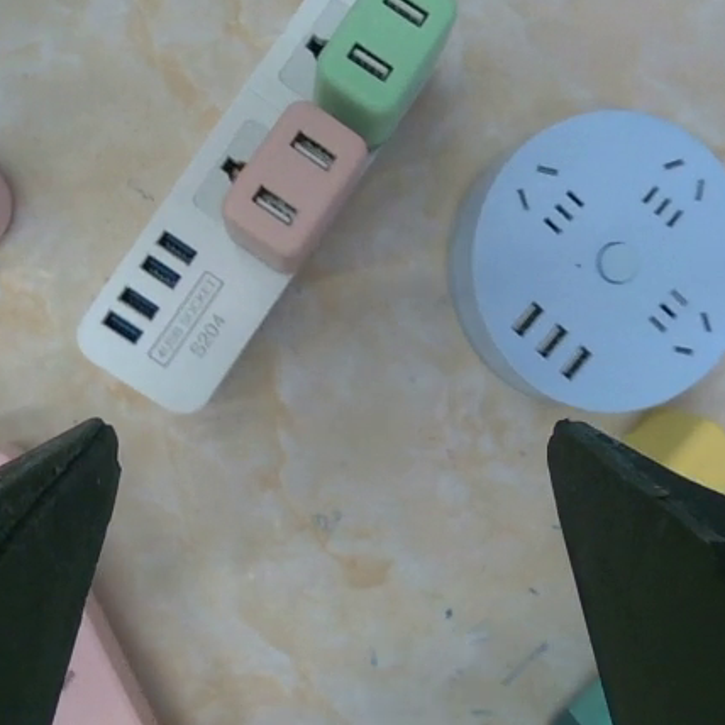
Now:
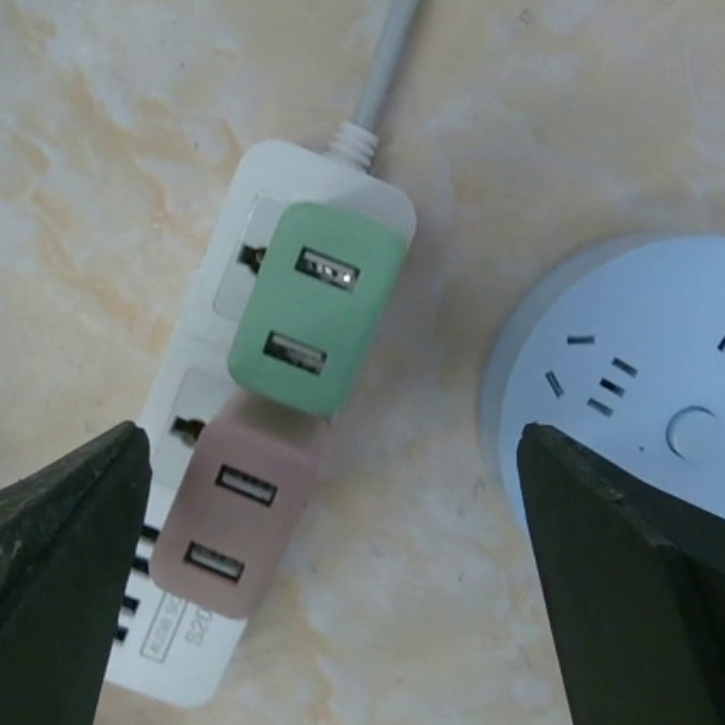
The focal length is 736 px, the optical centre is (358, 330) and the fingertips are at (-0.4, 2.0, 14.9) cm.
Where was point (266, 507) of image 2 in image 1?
[324, 171]
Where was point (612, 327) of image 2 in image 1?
[570, 166]
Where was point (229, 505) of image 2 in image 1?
[297, 163]
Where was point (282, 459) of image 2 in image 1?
[344, 138]
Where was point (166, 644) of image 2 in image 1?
[173, 351]
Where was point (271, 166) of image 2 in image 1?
out of view
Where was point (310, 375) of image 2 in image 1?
[378, 80]
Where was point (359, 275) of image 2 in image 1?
[427, 17]
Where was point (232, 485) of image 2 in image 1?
[302, 150]
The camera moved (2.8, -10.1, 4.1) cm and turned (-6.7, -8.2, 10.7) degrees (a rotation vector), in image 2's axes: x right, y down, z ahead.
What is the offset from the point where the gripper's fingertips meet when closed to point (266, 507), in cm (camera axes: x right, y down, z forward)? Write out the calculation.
In image 1: (324, 171)
Lens distortion: small
Without the rotation = (324, 171) rotated by (6.7, 8.2, -10.7) degrees = (391, 78)
Parallax in y = 78 − 507 = -429 px
Pixels from centre = 78 − 330 = -252 px
Depth = (focal length × move down − pixels from centre × move ahead) ÷ parallax = (736 × (-10.1) − (-252) × 4.1) ÷ (-429) = (-7433.6 − (-1033.2)) ÷ (-429) = -6400.4 ÷ (-429) = 14.9 cm
Right of the camera = (x − centre x) × depth ÷ focal length = (266 − 358) × 14.9 ÷ 736 = -1.9 cm
Down from the camera = (y − centre y) × depth ÷ focal length = (507 − 330) × 14.9 ÷ 736 = 3.6 cm
Offset = (right, down, depth) − fingertips = (-1.9, 3.6, 14.9) − (-0.4, 2.0, 14.9) = (-1.5, 1.6, 0.0) cm
If I closed now, would that point be between the fingertips? maybe
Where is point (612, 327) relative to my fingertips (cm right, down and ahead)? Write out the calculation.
In image 1: (570, 166)
Lens distortion: small
Without the rotation = (570, 166) rotated by (6.7, 8.2, -10.7) degrees = (653, 11)
Parallax in y = 11 − 327 = -316 px
Pixels from centre = 11 − 330 = -319 px
Depth = (focal length × move down − pixels from centre × move ahead) ÷ parallax = (736 × (-10.1) − (-319) × 4.1) ÷ (-316) = (-7433.6 − (-1307.9)) ÷ (-316) = -6125.7 ÷ (-316) = 19.4 cm
Right of the camera = (x − centre x) × depth ÷ focal length = (612 − 358) × 19.4 ÷ 736 = 6.7 cm
Down from the camera = (y − centre y) × depth ÷ focal length = (327 − 330) × 19.4 ÷ 736 = -0.1 cm
Offset = (right, down, depth) − fingertips = (6.7, -0.1, 19.4) − (-0.4, 2.0, 14.9) = (7.1, -2.1, 4.5) cm
If I closed now, would that point be between the fingertips? no
